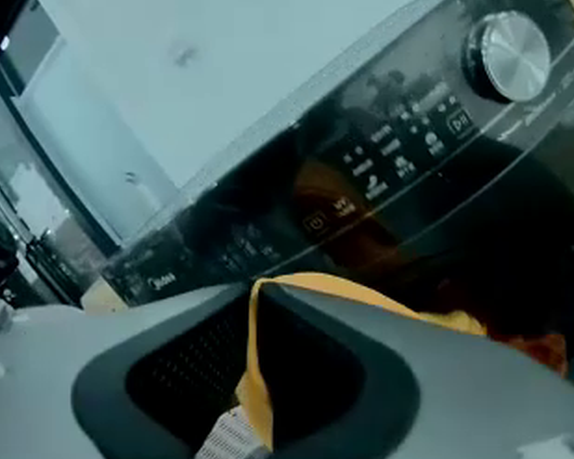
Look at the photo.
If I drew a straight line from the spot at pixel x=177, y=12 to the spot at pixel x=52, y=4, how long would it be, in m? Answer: It comes to 0.633 m.
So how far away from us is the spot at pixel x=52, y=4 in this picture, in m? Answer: Around 0.673 m.
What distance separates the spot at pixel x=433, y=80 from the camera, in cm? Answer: 17.1 cm or so.
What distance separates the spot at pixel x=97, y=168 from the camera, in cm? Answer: About 143.9 cm from the camera.
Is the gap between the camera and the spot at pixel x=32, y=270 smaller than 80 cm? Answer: no
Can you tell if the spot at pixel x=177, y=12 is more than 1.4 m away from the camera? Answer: no
